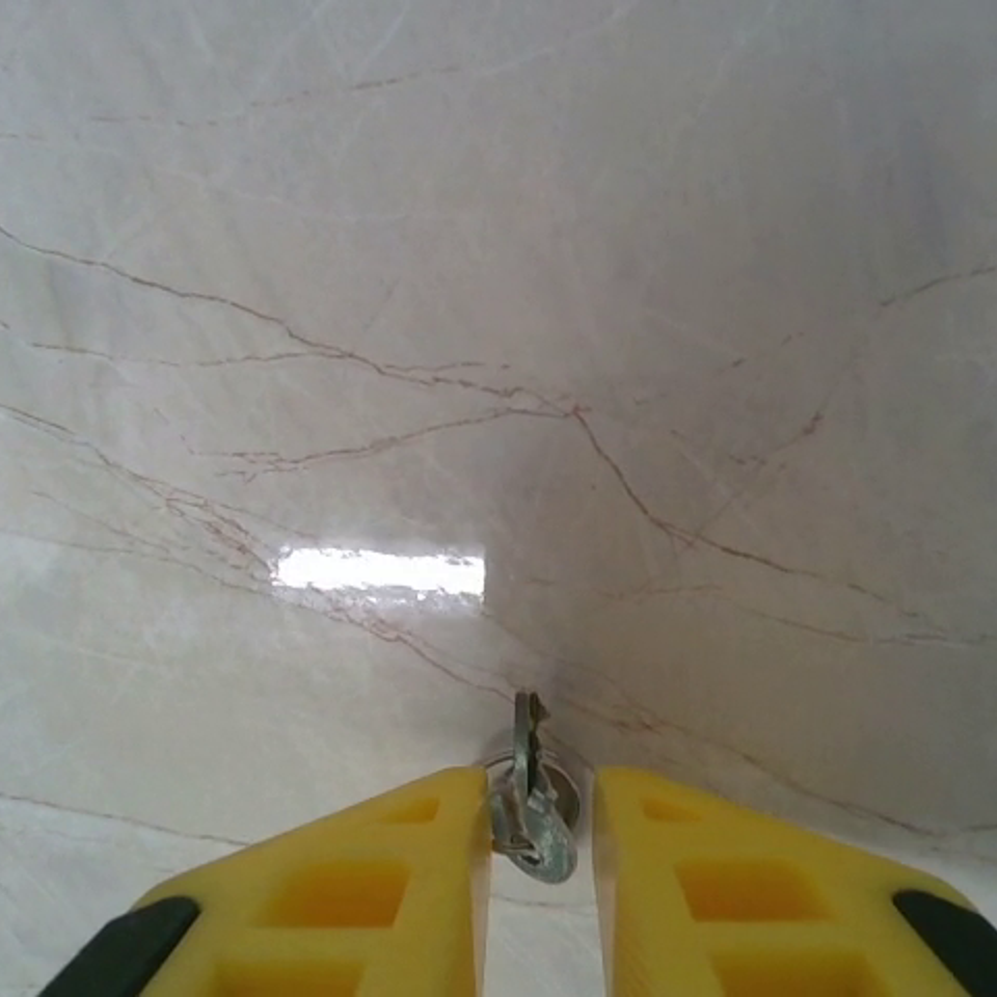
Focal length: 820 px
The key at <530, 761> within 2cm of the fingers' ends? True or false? True
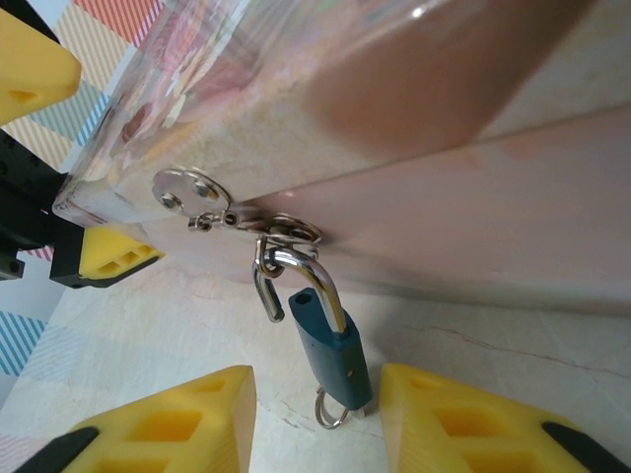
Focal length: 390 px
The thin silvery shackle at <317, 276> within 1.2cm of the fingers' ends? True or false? False
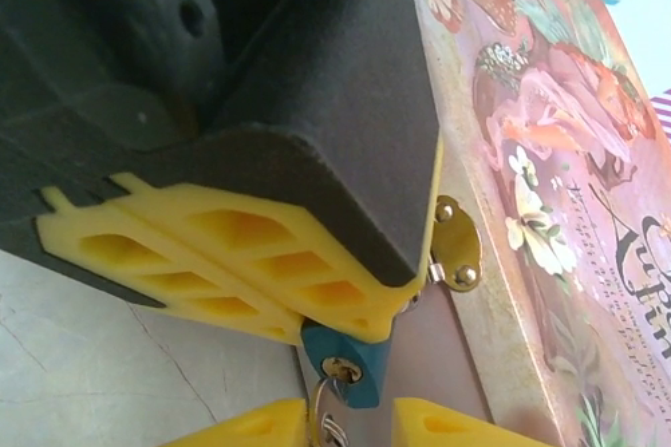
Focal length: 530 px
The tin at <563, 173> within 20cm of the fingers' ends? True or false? True
